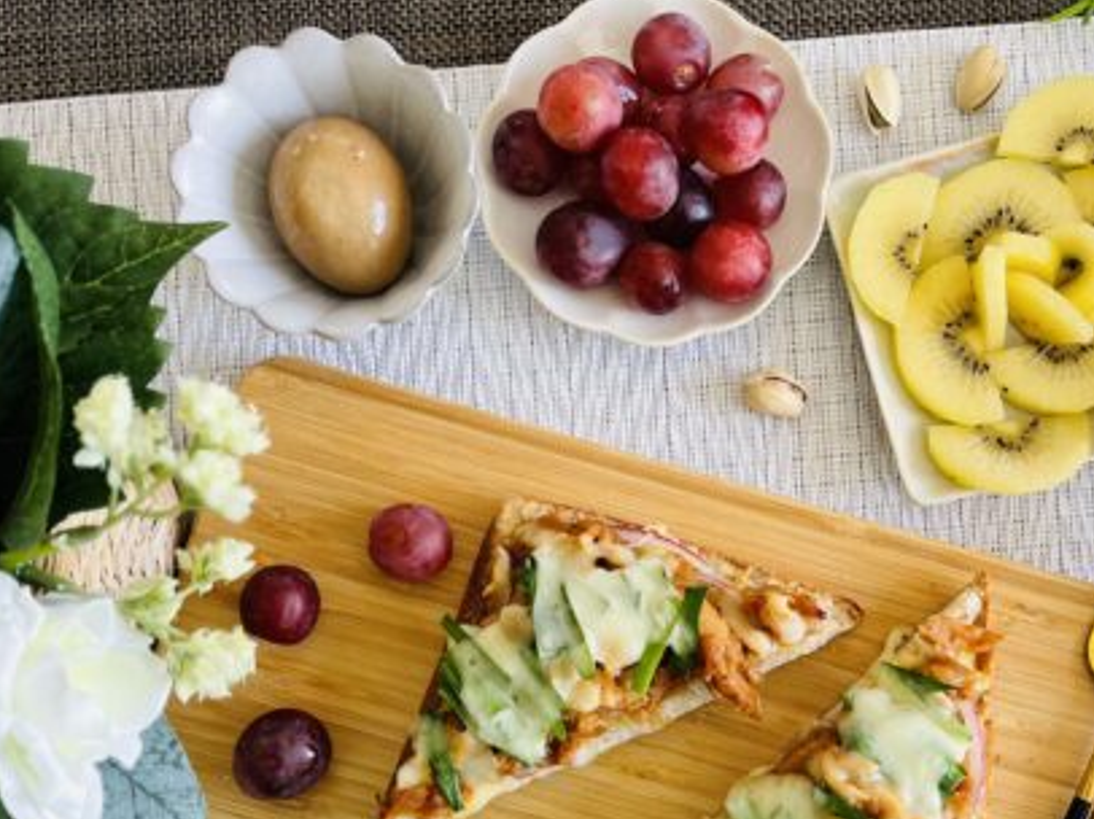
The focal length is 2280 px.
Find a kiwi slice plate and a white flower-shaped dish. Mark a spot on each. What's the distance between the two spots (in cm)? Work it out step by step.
Kiwi slice plate: pixel (877, 330), depth ≈ 69.5 cm
White flower-shaped dish: pixel (782, 149), depth ≈ 68.4 cm
Offset in the image plane ≈ 6.1 cm
Depth offset = 69.5 − 68.4 = 1.1 cm
Straight-line distance = √(offset in the image plane² + depth offset²) = √(6.1² + 1.1²) = 6.2 cm
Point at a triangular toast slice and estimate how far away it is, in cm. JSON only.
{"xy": [586, 656], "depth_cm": 66.3}
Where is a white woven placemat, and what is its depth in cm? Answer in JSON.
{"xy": [688, 413], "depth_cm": 70.5}
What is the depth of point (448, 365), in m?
0.702
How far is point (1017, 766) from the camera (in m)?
0.698
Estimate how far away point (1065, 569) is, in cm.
70.8
